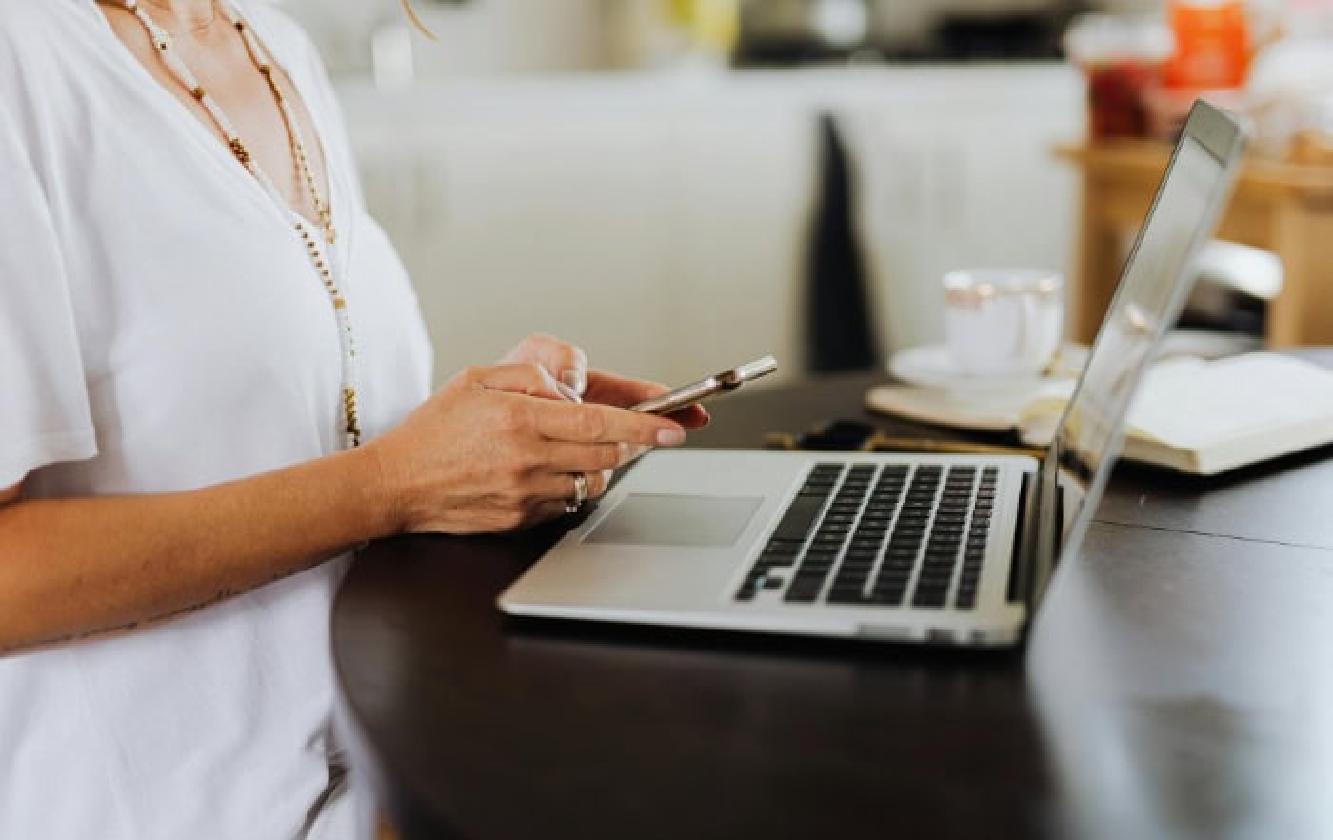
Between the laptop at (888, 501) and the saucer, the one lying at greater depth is the saucer.
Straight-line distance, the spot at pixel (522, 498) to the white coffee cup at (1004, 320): 39.5 cm.
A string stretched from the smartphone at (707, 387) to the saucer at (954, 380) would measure 30.1 cm.
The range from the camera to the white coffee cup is 140.3 cm.
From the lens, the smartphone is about 115.8 cm away.
